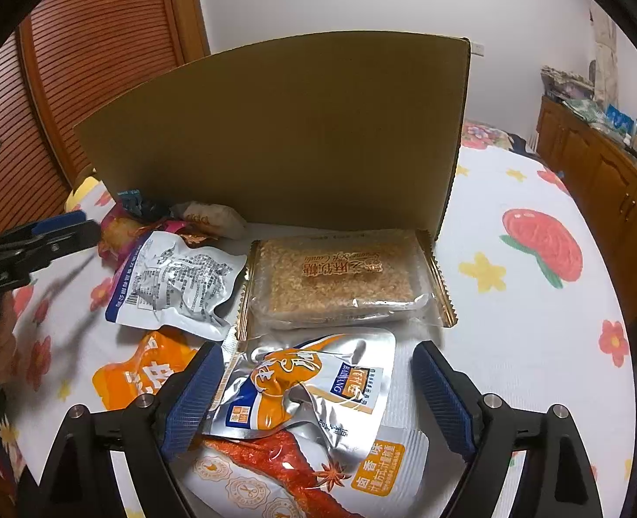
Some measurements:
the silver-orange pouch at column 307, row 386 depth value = 0.088 m
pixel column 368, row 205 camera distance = 0.154 m
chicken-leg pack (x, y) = column 307, row 481
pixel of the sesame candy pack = column 341, row 280
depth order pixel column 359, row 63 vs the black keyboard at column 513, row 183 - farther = Not visible
